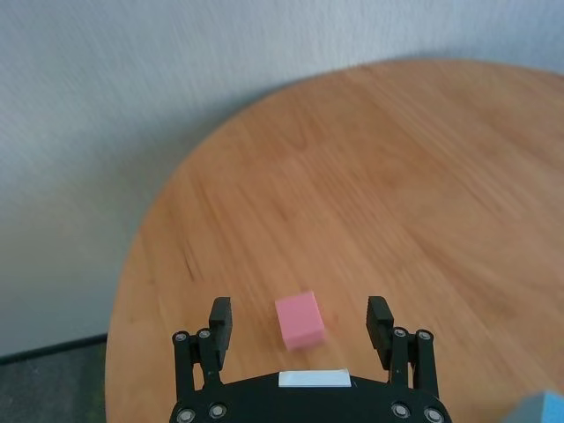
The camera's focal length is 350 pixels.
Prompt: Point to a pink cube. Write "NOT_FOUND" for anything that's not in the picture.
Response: (300, 321)

